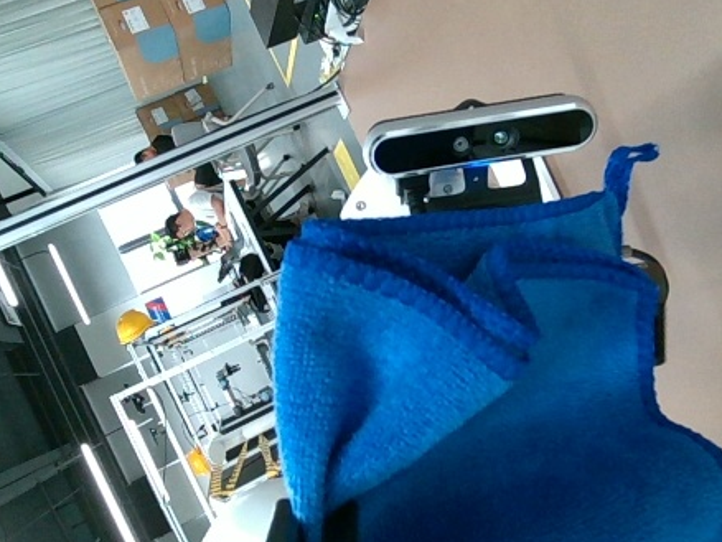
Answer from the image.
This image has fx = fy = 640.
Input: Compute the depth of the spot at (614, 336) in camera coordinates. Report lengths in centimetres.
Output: That's 17.4 centimetres.
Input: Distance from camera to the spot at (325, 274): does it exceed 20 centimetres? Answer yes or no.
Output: no
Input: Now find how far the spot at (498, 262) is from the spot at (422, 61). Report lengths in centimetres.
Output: Just about 86.9 centimetres.
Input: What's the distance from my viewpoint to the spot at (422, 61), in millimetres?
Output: Looks like 971 millimetres.
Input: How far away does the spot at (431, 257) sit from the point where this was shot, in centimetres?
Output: The depth is 17.0 centimetres.
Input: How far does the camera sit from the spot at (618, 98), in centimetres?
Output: Maybe 62.1 centimetres.
